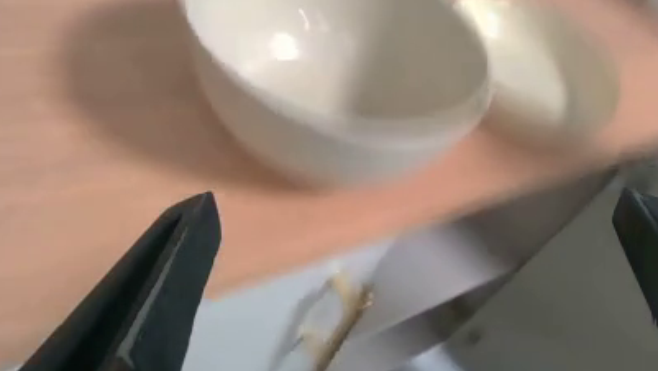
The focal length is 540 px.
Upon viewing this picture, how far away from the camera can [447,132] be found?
22.2 cm

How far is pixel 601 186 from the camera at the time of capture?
0.618 metres

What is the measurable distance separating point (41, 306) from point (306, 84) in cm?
16.5

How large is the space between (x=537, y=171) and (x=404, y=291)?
39.3cm

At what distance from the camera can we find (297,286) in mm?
312

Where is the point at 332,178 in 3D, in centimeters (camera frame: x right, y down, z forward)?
(0.2, -0.3, 23.3)

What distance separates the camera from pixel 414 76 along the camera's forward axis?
0.297m

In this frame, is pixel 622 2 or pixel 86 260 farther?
pixel 622 2

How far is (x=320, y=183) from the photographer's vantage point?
0.243 meters

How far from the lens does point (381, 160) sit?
0.219 metres

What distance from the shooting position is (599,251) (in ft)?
2.099

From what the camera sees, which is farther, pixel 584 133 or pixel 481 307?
pixel 481 307

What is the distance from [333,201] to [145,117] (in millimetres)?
97

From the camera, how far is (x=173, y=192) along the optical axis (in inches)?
9.37

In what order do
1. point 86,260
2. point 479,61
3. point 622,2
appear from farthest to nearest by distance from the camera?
point 622,2, point 479,61, point 86,260

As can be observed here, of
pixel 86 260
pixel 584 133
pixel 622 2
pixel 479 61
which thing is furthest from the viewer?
pixel 622 2

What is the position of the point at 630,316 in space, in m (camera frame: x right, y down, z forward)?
(0.382, 0.164, 0.629)

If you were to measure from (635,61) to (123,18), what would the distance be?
1.445 ft

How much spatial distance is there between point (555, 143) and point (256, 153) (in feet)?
0.709

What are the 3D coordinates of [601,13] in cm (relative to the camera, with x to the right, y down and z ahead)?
(27.9, -17.6, 53.6)

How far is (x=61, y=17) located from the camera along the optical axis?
11.64 inches

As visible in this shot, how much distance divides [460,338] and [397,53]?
2.329 feet

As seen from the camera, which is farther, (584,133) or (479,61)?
(584,133)
